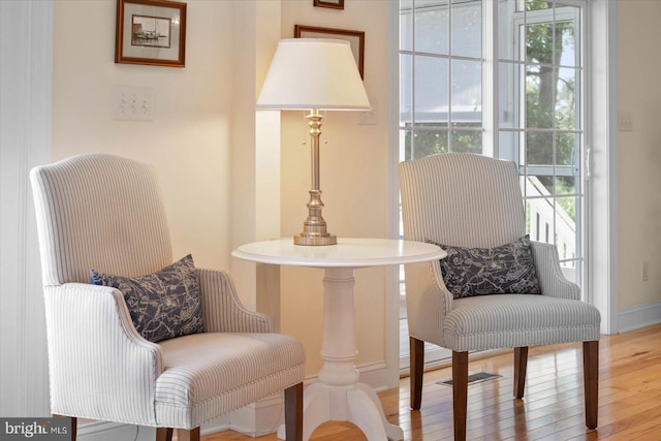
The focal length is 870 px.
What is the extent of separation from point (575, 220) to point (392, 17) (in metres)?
1.87

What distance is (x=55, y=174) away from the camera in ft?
8.20

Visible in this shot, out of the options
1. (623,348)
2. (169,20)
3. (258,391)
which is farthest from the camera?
(623,348)

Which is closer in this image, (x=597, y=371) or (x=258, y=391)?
(x=258, y=391)

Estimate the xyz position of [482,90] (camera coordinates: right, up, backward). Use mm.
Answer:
(780, 666, -4445)

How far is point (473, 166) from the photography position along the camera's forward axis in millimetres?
3605

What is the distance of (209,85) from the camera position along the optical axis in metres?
3.25

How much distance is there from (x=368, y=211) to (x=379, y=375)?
0.73m

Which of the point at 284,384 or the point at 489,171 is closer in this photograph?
the point at 284,384

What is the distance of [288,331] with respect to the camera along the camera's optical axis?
11.5 feet

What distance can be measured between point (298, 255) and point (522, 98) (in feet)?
7.72

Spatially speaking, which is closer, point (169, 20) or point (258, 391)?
point (258, 391)

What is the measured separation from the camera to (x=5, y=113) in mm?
2740

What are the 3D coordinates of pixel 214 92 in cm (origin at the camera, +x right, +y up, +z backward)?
(-44, 48, -327)

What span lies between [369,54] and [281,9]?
51 cm

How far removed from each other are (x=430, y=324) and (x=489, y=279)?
330mm

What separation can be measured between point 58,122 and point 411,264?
1.40m

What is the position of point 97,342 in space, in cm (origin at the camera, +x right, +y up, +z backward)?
(-63, -33, -235)

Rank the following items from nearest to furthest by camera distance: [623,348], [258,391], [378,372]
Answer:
[258,391]
[378,372]
[623,348]

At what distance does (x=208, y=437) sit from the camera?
319 centimetres

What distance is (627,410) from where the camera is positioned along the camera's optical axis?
3.49 meters

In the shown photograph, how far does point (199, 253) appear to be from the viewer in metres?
3.24

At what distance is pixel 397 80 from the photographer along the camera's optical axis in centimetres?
388
